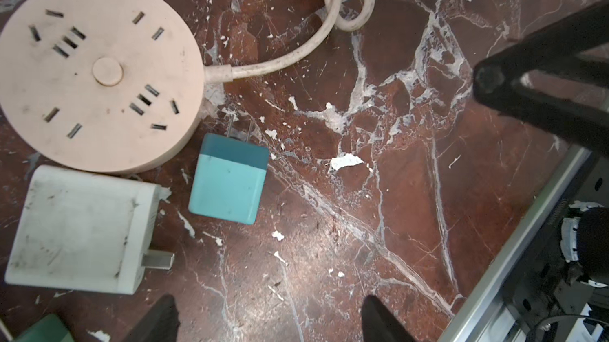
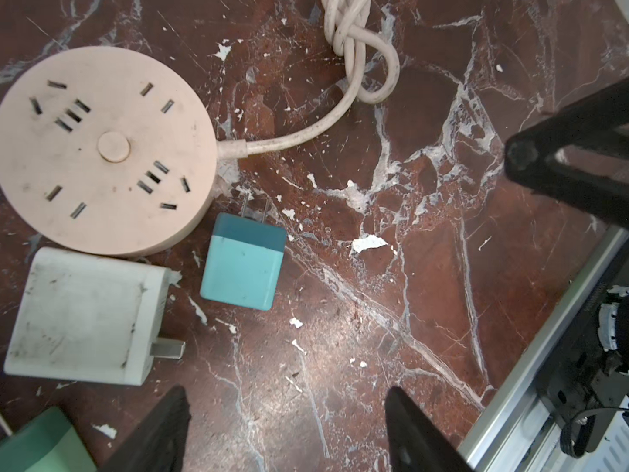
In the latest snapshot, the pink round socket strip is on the left.
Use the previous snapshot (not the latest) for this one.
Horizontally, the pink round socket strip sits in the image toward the left.
